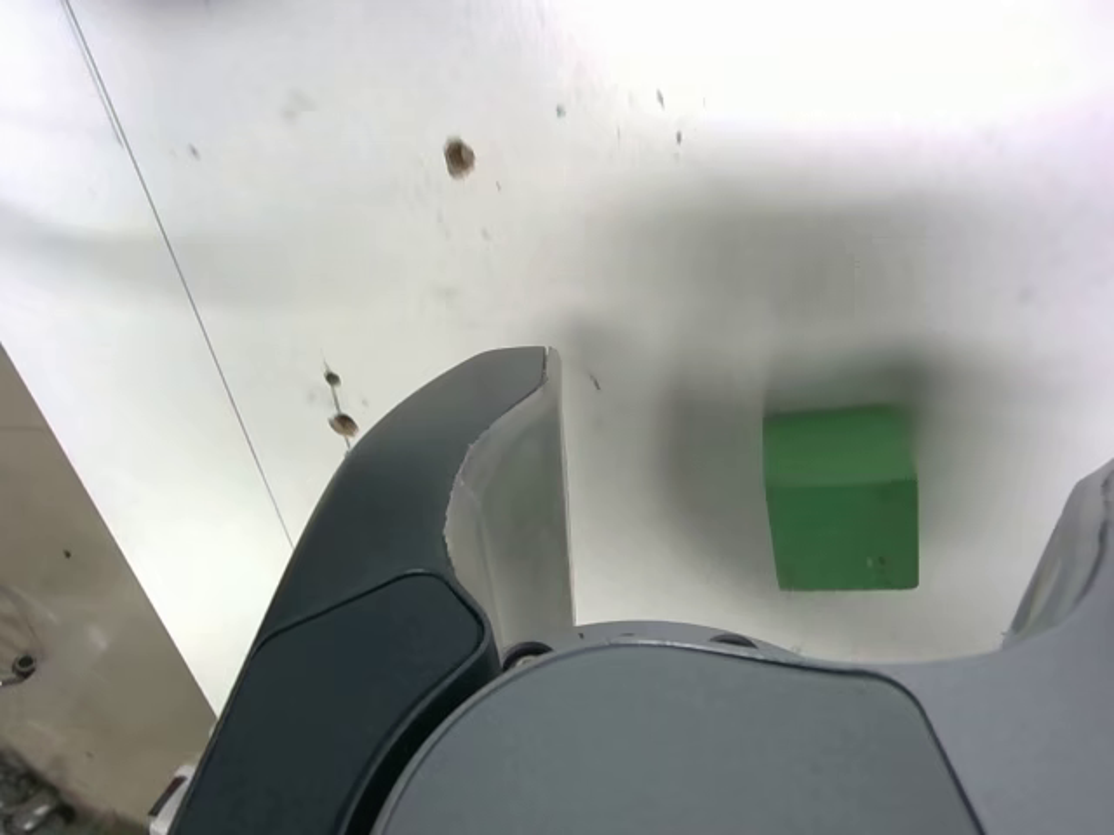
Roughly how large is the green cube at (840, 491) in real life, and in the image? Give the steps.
Real size ≈ 5.6 cm
Edges: (838, 409), (844, 588)
Size in the image = √((844 − 838)² + (588 − 409)²) = 179 px
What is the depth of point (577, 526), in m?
0.267
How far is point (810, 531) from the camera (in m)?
0.192
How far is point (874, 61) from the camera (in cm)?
16.5
